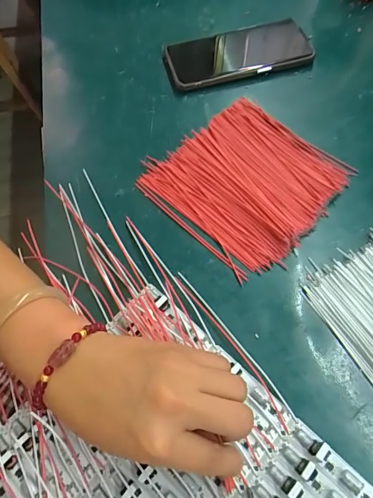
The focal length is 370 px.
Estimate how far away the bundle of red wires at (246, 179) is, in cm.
34.8
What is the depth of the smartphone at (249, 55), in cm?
43.1
